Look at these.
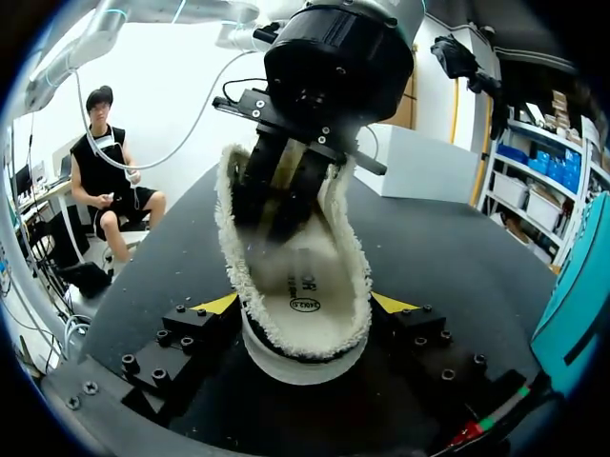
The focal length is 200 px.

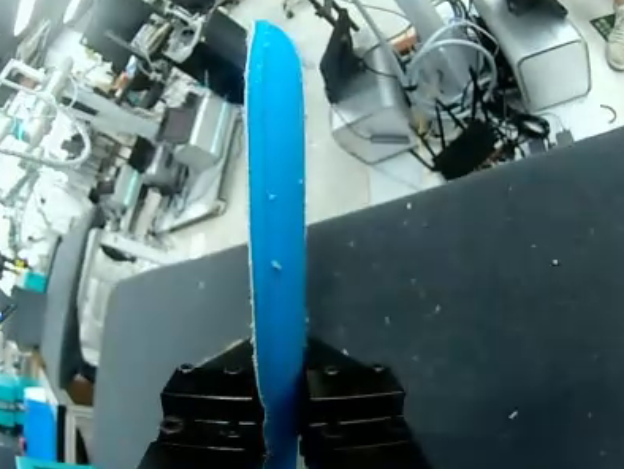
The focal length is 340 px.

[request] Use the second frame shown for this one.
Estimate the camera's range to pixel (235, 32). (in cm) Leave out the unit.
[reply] 192.3
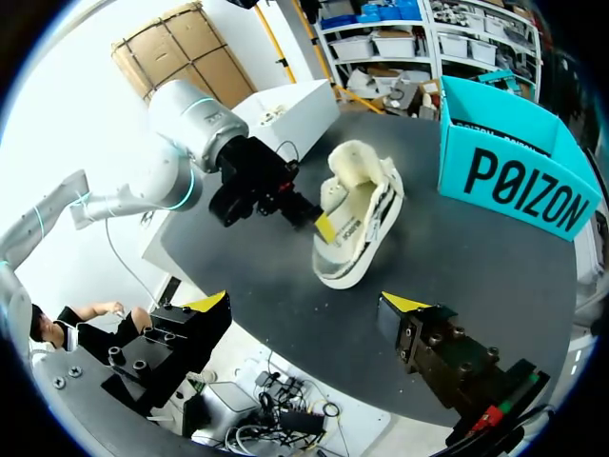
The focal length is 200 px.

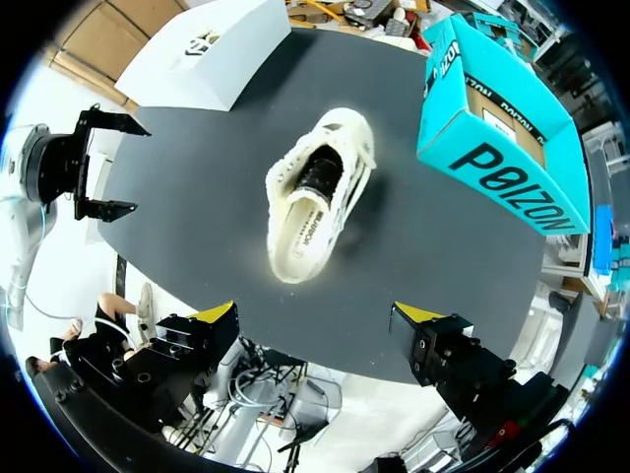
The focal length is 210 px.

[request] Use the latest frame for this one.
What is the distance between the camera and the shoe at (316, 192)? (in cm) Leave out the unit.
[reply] 22.2
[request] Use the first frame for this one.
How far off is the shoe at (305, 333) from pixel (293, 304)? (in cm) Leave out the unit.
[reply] 2.2
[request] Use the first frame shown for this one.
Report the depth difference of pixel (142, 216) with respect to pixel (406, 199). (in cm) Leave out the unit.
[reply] 67.7
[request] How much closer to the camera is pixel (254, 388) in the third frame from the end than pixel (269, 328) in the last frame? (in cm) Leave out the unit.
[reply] 22.5
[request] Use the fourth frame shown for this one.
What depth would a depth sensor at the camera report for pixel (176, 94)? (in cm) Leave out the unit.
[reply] 28.8
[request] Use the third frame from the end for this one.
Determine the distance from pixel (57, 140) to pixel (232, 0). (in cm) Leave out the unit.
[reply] 296.3
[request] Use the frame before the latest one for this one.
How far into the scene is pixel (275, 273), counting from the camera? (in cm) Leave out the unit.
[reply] 36.2
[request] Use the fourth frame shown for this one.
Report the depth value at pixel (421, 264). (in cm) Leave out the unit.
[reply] 29.3
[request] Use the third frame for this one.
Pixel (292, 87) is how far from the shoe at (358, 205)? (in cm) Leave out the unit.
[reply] 55.3
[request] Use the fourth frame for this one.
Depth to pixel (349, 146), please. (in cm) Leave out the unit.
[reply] 23.1
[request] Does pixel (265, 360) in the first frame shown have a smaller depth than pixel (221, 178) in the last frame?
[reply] yep
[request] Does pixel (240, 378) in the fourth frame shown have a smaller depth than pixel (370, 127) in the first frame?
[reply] nope
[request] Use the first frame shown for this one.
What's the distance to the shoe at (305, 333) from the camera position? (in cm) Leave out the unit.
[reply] 8.8
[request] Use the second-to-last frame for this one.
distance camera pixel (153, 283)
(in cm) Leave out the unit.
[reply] 136.0
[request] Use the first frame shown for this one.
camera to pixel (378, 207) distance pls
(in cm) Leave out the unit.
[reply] 32.2
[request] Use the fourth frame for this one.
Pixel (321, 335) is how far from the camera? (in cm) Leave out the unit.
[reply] 30.3
